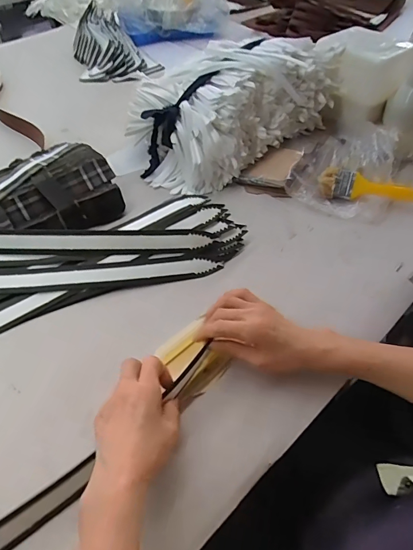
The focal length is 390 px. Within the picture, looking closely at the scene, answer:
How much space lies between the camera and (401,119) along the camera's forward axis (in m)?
0.735

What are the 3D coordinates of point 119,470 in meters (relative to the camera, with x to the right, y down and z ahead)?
(-0.071, 0.158, 0.319)

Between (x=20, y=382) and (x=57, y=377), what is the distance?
0.140 feet

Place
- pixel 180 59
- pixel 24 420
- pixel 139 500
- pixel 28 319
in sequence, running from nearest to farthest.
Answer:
pixel 139 500 → pixel 24 420 → pixel 28 319 → pixel 180 59

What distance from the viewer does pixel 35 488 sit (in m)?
0.397

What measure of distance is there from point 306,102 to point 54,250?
0.513 meters

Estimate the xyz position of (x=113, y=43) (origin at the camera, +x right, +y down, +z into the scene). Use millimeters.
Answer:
(-254, -632, 1066)

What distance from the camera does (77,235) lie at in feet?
1.838

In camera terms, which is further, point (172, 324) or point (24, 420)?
point (172, 324)

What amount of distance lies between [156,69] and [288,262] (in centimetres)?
79.2

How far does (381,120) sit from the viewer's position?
0.754 m

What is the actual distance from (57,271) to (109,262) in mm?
74

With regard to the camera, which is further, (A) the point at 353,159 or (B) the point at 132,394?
(A) the point at 353,159

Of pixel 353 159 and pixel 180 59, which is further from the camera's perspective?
pixel 180 59

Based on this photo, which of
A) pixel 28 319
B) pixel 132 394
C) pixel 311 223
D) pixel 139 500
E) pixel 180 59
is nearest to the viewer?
pixel 139 500

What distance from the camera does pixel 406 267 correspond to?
57.3cm

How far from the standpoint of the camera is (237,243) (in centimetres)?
60.0

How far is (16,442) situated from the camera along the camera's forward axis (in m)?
0.432

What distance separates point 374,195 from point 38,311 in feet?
1.833

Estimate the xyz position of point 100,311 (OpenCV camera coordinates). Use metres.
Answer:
(-0.147, 0.050, 0.544)

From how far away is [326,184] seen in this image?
2.217 ft

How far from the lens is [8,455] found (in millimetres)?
424

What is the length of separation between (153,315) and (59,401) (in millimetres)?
159
